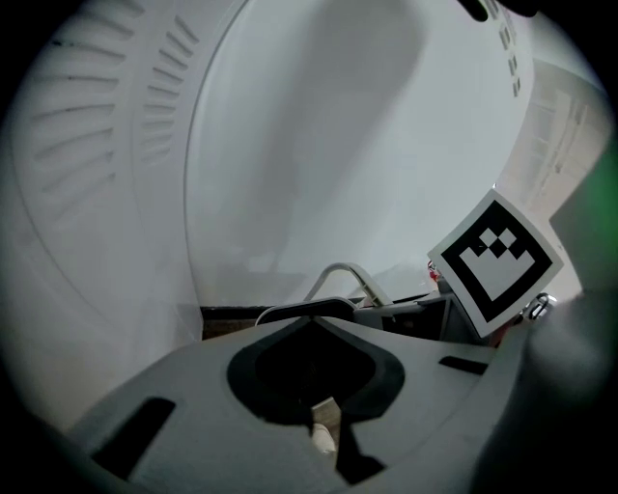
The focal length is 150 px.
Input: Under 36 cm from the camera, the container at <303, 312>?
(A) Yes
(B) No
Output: A
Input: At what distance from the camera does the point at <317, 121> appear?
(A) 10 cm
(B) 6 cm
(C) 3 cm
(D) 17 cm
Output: D
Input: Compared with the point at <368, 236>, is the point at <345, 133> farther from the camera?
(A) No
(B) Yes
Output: A
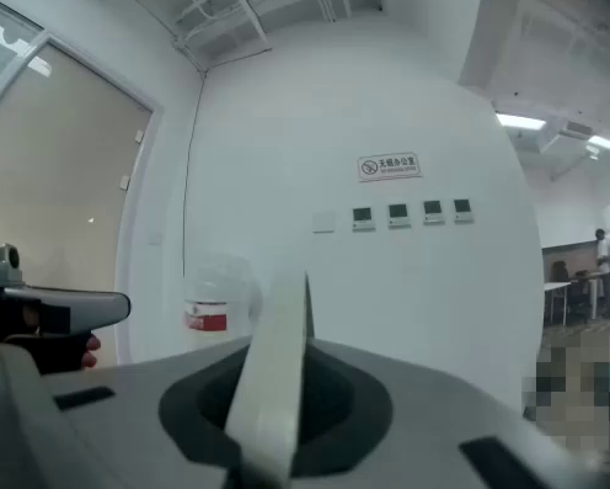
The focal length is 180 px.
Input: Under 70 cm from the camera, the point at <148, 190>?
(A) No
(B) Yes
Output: A
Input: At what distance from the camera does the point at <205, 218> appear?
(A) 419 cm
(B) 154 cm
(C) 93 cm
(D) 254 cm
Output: C
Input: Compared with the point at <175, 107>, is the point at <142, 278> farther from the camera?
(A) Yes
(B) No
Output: B
